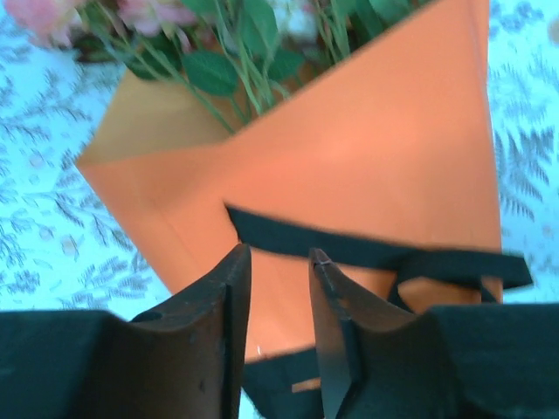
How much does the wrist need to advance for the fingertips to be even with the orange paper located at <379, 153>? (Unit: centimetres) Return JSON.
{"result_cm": 10}
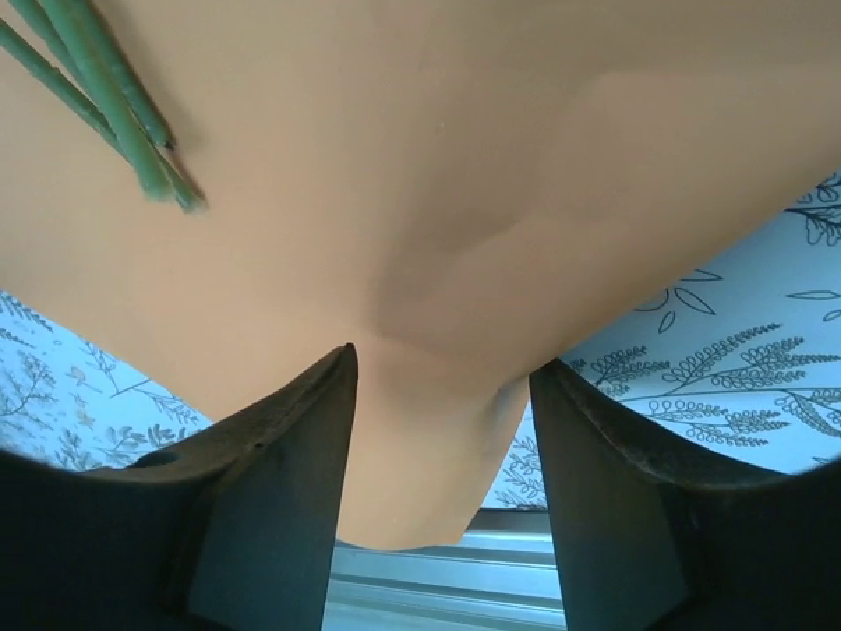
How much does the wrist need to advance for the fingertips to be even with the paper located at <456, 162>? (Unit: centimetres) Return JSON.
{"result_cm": 2}
